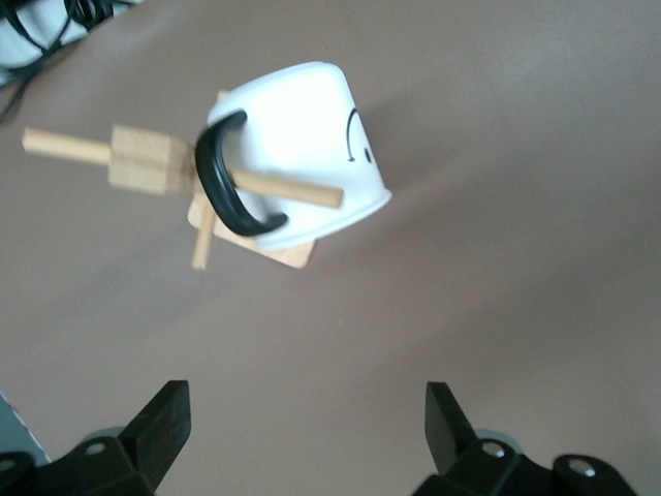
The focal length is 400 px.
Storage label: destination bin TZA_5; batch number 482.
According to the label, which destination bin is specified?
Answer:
TZA_5
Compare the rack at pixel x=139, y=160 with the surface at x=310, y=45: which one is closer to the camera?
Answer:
rack at pixel x=139, y=160
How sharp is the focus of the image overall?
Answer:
Slightly soft
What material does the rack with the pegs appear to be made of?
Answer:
Wood
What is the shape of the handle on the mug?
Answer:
Curved, like a letter C
